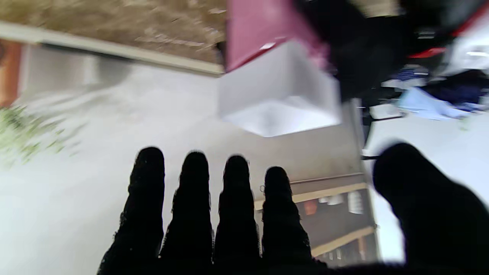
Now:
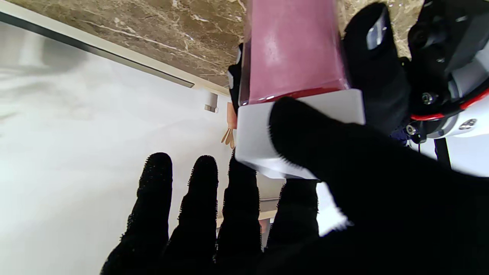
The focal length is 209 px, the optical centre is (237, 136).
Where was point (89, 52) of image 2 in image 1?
[133, 64]
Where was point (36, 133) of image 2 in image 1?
[104, 137]
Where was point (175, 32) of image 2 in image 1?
[198, 29]
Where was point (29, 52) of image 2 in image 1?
[89, 73]
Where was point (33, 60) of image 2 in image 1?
[92, 79]
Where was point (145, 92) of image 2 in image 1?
[183, 90]
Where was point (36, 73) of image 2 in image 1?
[96, 89]
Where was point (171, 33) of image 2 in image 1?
[195, 31]
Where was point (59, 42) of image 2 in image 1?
[108, 60]
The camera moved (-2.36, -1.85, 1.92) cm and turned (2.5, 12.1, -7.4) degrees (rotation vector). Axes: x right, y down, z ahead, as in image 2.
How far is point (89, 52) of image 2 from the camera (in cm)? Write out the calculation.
In image 1: (133, 64)
Lens distortion: small
With the camera's turn undone = (133, 64) rotated by (-2.5, -12.1, 7.4) degrees = (85, 48)
Parallax in x = 85 − 89 = -4 px, too small to triangulate
Estimated depth ≈ 50.0 cm
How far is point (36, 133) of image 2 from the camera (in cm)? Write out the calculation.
In image 1: (104, 137)
Lens distortion: small
With the camera's turn undone = (104, 137) rotated by (-2.5, -12.1, 7.4) degrees = (32, 124)
Parallax in y = 124 − 133 = -9 px, too small to triangulate
Estimated depth ≈ 42.0 cm
